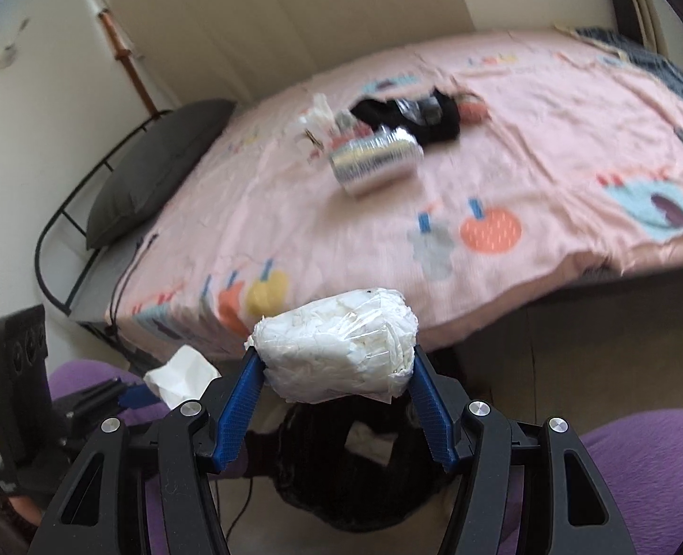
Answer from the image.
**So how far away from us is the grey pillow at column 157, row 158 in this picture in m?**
0.578 m

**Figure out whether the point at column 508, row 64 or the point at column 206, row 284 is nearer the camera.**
the point at column 206, row 284

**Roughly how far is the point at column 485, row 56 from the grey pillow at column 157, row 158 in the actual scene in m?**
0.805 m

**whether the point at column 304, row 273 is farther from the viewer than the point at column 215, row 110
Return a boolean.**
false

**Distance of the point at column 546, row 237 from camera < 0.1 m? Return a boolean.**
false

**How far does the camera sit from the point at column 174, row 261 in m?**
0.374 m

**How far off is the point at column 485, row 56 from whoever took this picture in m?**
0.434 m

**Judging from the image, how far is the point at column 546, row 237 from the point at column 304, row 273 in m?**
0.187 m

